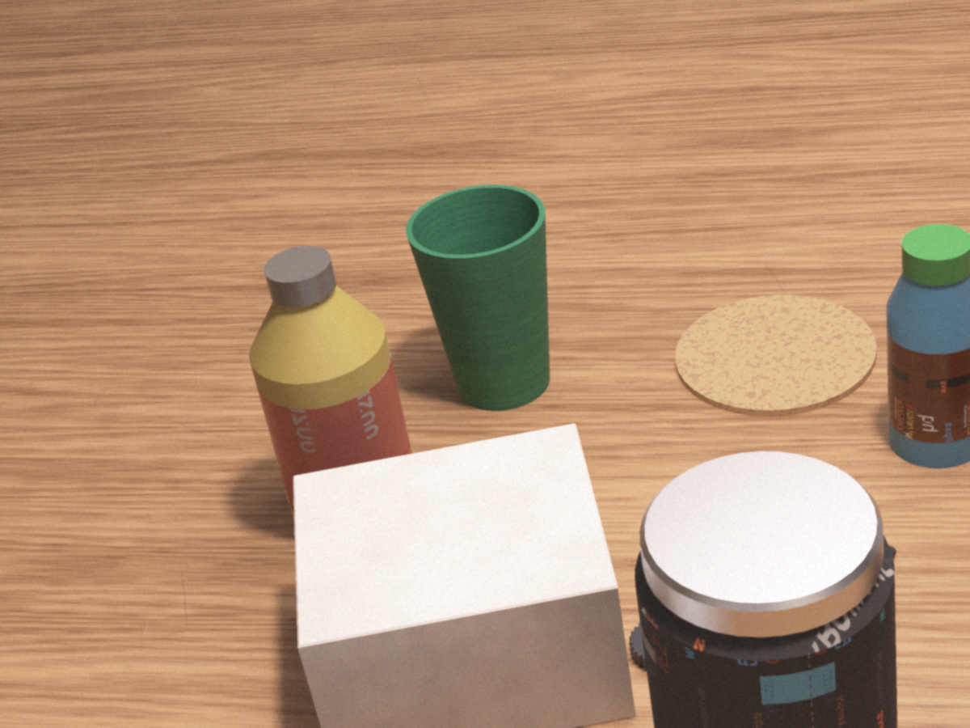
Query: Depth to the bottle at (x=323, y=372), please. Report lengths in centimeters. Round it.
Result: 76 cm.
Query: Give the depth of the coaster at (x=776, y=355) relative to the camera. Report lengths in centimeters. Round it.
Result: 88 cm.
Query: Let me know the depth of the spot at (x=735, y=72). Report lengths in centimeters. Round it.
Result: 116 cm.
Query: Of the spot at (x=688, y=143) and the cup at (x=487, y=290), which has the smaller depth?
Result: The cup at (x=487, y=290).
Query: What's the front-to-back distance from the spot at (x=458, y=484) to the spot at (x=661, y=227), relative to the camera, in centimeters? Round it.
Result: 28 cm.
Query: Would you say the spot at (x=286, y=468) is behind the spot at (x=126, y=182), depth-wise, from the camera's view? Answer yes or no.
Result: No.
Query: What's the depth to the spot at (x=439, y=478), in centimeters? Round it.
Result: 73 cm.
